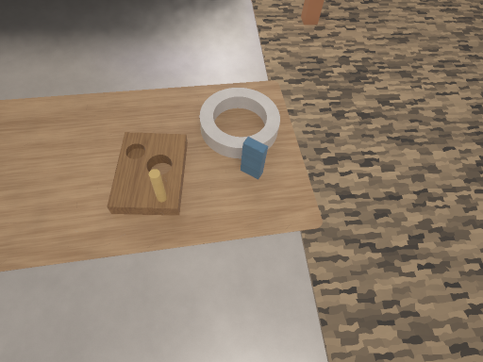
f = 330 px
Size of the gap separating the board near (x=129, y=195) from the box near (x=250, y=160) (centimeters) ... 7.4
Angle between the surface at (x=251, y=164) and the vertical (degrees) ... 0
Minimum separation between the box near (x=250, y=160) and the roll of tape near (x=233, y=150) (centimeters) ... 1.0
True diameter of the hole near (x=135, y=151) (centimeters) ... 2.5
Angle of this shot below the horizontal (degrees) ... 58
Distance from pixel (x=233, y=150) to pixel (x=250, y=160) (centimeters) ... 3.7
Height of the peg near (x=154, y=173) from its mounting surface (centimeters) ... 5.3
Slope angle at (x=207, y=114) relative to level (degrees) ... 0
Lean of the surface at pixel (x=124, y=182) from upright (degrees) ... 90
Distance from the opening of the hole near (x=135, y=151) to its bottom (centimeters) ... 1.0
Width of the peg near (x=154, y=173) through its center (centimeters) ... 1.2
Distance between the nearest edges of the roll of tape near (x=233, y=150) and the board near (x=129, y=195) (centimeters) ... 2.3
